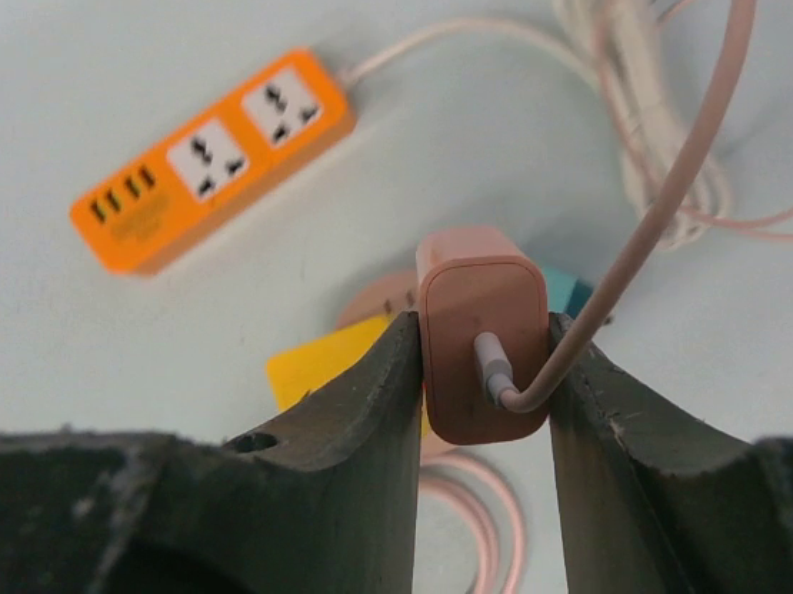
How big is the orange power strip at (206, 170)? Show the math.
Actual span ~ 15.9 cm
Endpoints: (93, 252), (334, 80)
Apparent span = sqrt((334 - 93)**2 + (252 - 80)**2) = 296 px
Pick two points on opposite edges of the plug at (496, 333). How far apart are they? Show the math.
Actual span ~ 2.6 cm
Endpoints: (422, 340), (547, 329)
Apparent span = sqrt((547 - 422)**2 + (340 - 329)**2) = 125 px
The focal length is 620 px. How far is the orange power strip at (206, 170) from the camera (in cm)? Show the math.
Distance = focal length * actual span / apparent span = 620 * 15.9 / 296 = 33.3 cm
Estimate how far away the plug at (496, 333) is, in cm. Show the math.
Distance = focal length * actual span / apparent span = 620 * 2.6 / 125 = 12.9 cm
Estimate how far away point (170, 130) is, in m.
0.365
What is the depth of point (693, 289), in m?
0.373
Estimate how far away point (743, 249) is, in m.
0.376
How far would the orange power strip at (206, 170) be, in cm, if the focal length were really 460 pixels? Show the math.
Distance = focal length * actual span / apparent span = 460 * 15.9 / 296 = 24.7 cm
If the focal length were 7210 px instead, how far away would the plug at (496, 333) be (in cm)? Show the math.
Distance = focal length * actual span / apparent span = 7210 * 2.6 / 125 = 150.0 cm
